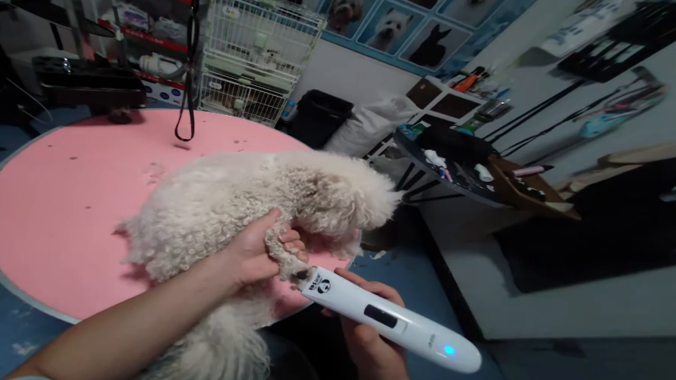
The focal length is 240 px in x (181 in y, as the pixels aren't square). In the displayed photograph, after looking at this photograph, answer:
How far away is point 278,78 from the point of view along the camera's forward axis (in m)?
1.550

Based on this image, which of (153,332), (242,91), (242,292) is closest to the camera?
(153,332)

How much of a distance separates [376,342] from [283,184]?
0.879 ft

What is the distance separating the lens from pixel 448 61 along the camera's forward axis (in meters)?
1.952

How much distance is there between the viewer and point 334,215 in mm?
389

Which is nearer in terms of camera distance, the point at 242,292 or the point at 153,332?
the point at 153,332

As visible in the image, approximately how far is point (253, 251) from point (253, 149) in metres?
0.460

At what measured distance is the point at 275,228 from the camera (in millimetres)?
283

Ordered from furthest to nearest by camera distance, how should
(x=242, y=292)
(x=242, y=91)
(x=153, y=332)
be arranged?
(x=242, y=91) > (x=242, y=292) > (x=153, y=332)

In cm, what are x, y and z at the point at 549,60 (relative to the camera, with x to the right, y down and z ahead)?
(110.3, -94.9, 166.8)

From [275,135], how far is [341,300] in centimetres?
64.9

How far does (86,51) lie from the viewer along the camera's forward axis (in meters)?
0.349

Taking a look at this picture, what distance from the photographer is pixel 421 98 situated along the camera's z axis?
197.8 cm

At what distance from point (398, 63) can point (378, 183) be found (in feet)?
6.564

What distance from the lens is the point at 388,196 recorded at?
0.417 meters

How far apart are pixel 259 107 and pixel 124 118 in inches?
63.50

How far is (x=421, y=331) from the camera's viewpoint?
246mm

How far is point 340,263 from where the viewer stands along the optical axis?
0.489 metres

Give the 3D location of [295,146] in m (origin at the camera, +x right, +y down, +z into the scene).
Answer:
(-0.138, -0.183, 0.736)

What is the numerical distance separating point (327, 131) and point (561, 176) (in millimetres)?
1363

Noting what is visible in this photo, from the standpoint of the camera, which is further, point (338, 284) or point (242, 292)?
point (242, 292)

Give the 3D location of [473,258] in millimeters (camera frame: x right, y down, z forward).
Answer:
(733, 521, 1650)
